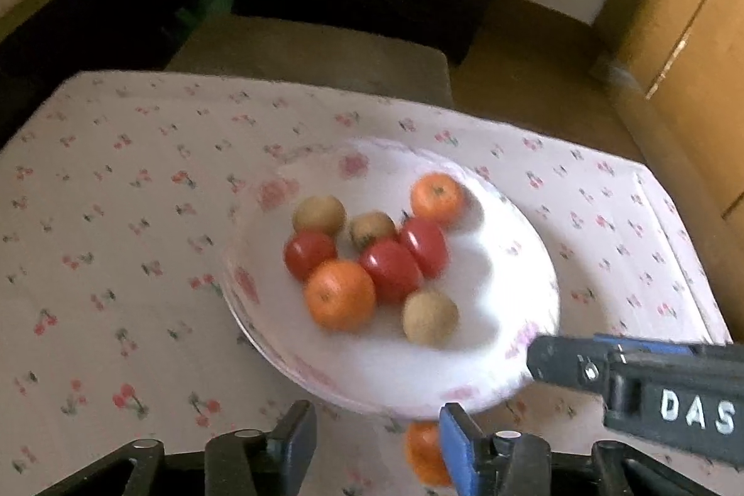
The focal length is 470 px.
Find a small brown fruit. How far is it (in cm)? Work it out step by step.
Location: (320, 213)
Endpoints: (294, 210), (345, 218)
Size in the image = √((345 - 294)² + (218 - 210)²) = 52 px
Actual size ≈ 2.9 cm
Distance from the camera = focal length × actual size / size in the image = 470 × 2.9 / 52 = 26.2 cm
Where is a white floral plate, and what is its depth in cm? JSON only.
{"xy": [499, 278], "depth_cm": 27.9}
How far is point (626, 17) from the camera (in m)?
1.015
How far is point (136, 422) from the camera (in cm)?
19.4
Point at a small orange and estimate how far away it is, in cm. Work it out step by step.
Location: (338, 290)
Endpoints: (303, 295), (375, 295)
Size in the image = 375 - 303 = 72 px
Actual size ≈ 3.5 cm
Distance from the camera = focal length × actual size / size in the image = 470 × 3.5 / 72 = 22.8 cm
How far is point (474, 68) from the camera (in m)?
1.026
